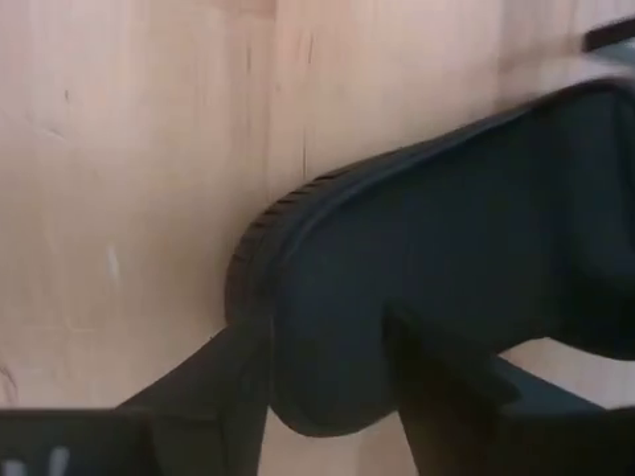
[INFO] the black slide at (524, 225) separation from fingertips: 4.5 inches
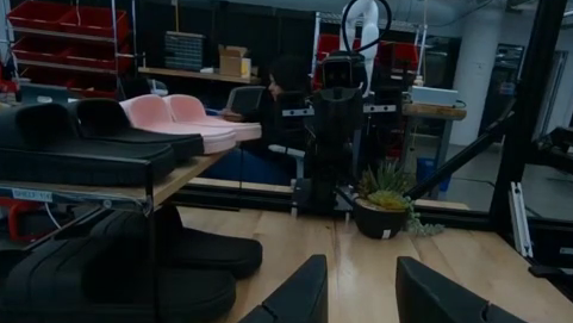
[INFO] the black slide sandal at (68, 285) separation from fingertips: 14.6 inches
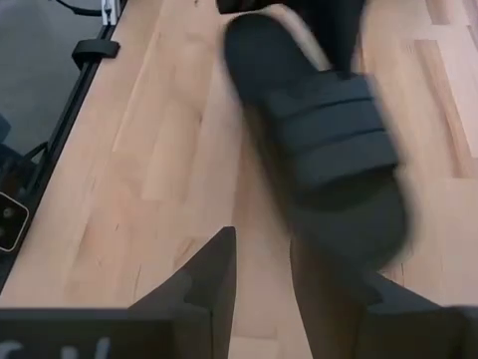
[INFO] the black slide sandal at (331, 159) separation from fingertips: 4.4 inches
